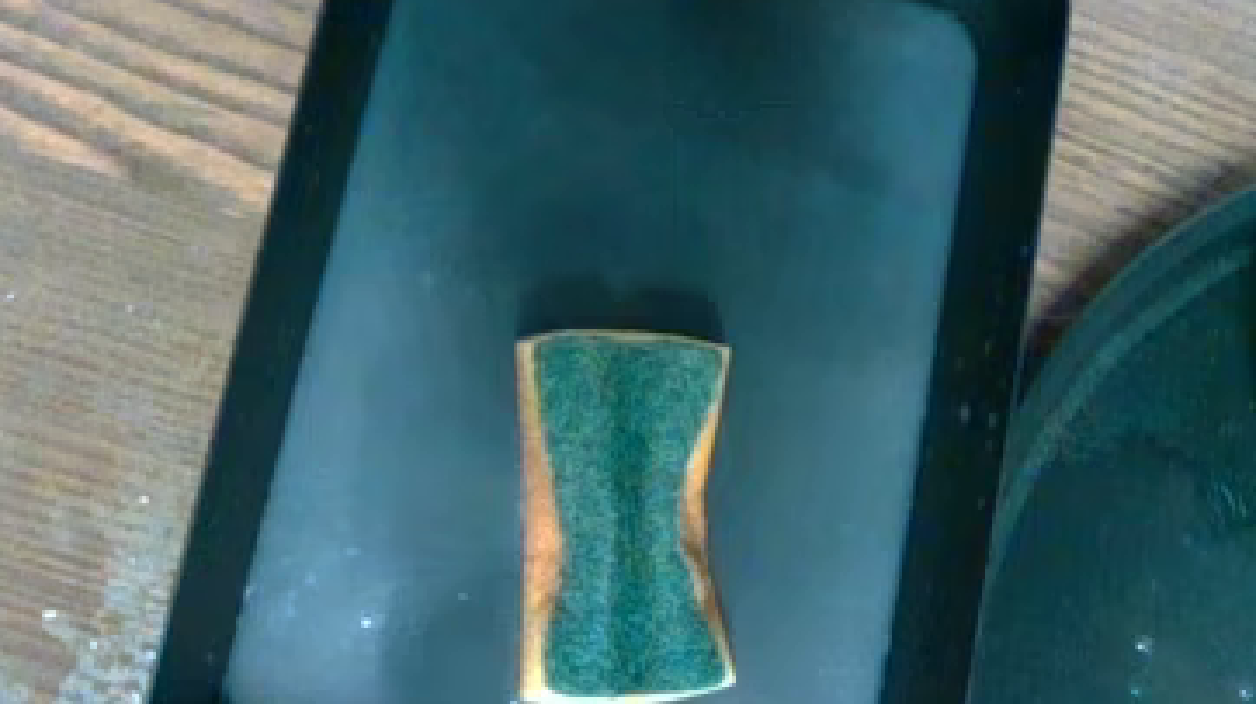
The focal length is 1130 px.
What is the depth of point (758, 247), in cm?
31.9
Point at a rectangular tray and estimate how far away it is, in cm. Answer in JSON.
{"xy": [341, 324], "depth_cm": 29.8}
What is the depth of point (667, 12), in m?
0.32
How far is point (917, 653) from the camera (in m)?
0.30
